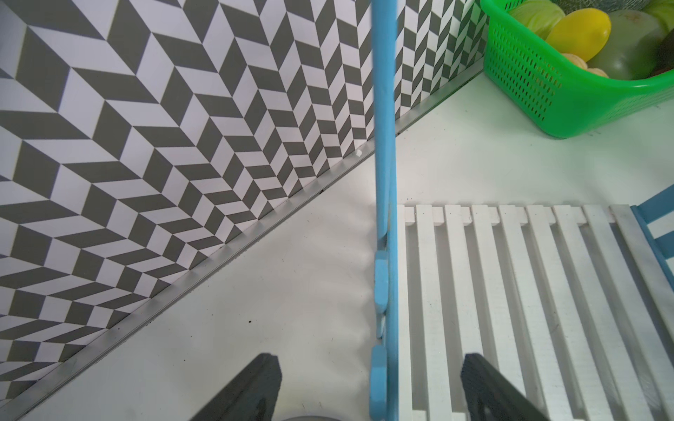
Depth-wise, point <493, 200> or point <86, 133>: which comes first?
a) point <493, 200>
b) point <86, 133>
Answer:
b) point <86, 133>
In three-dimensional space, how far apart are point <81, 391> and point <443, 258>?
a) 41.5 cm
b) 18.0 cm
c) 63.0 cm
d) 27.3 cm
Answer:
a) 41.5 cm
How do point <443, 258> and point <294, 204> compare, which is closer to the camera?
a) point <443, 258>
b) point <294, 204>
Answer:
a) point <443, 258>
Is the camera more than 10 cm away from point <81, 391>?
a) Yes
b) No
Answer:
a) Yes
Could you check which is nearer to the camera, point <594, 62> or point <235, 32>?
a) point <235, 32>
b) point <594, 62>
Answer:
a) point <235, 32>
